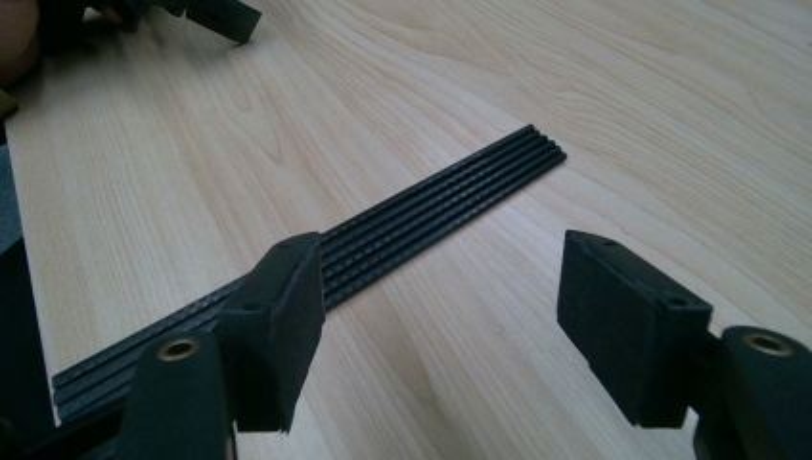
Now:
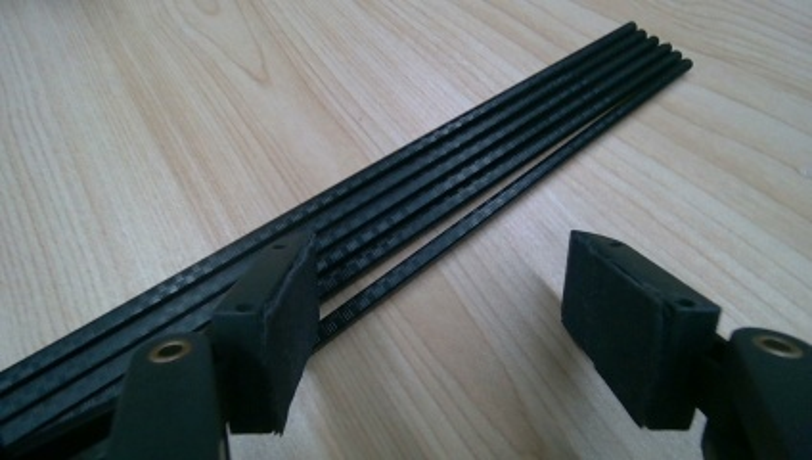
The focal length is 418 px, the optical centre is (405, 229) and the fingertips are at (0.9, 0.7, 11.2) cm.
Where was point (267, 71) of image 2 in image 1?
[281, 154]
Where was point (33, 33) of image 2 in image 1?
[125, 123]
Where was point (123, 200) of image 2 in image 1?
[184, 240]
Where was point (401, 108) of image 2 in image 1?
[369, 182]
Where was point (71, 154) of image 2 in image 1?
[151, 209]
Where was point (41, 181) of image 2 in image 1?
[131, 227]
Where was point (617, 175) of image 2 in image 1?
[507, 230]
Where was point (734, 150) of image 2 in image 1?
[587, 215]
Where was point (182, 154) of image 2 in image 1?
[223, 210]
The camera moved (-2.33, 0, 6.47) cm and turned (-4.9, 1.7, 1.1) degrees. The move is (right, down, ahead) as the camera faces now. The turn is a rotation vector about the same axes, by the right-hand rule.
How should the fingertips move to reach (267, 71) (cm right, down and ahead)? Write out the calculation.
Match in image 1: (281, 154)
Lens distortion: small
Corrected for the turn = (281, 154) rotated by (4.9, -1.7, -1.1) degrees = (263, 118)
Shift in y = 118 − 71 = 47 px
Pixels from centre = 118 − 229 = -111 px
Depth = (focal length × move down − pixels from centre × move ahead) ÷ shift = (418 × 0 − (-111) × 6.47) ÷ 47 = (0 − (-718.17)) ÷ 47 = 718.17 ÷ 47 = 15.3 cm
Right of the camera = (x − centre x) × depth ÷ focal length = (267 − 405) × 15.3 ÷ 418 = -5.1 cm
Down from the camera = (y − centre y) × depth ÷ focal length = (71 − 229) × 15.3 ÷ 418 = -5.8 cm
From the fingertips = (right, down, depth) − fingertips = (-5.1, -5.8, 15.3) − (0.9, 0.7, 11.2) = (-6.0, -6.5, 4.1) cm
Between the fingers? no
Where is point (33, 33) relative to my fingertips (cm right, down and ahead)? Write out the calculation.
Match in image 1: (125, 123)
Lens distortion: small
Corrected for the turn = (125, 123) rotated by (4.9, -1.7, -1.1) degrees = (97, 87)
Shift in x = 97 − 33 = 64 px
Pixels from centre = 97 − 405 = -308 px
Depth = (focal length × move right − pixels from centre × move ahead) ÷ shift = (418 × (-2.33) − (-308) × 6.47) ÷ 64 = (-973.94 − (-1992.76)) ÷ 64 = 1018.82 ÷ 64 = 15.9 cm
Right of the camera ≈ -14.3 cm
Down from the camera ≈ -7.5 cm
From the fingertips = (right, down, depth) − fingertips = (-14.3, -7.5, 15.9) − (0.9, 0.7, 11.2) = (-15.2, -8.2, 4.7) cm
Between the fingers? no
